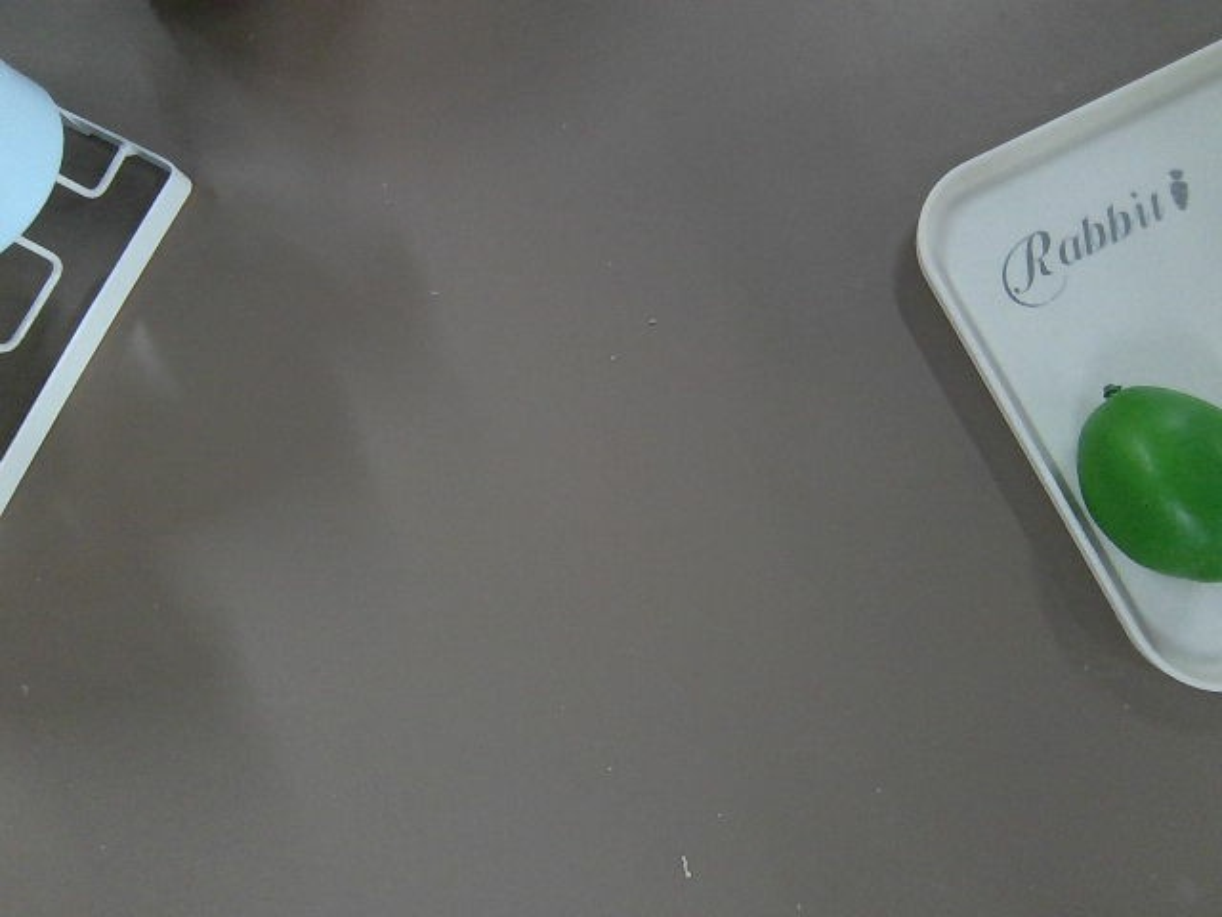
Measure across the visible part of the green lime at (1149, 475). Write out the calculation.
Real size ≈ 6.3 cm
Opposite edges: (1149, 386), (1149, 568)
Size in the image = 568 − 386 = 182 px
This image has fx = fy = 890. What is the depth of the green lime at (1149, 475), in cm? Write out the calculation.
Distance from the camera = focal length × real size / size in the image = 890 × 6.3 / 182 = 30.8 cm
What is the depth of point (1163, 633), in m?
0.328
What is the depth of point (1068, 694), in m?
0.329
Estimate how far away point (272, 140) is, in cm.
37.6
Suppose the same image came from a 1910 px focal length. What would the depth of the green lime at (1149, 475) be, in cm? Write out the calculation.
Distance from the camera = focal length × real size / size in the image = 1910 × 6.3 / 182 = 66.1 cm
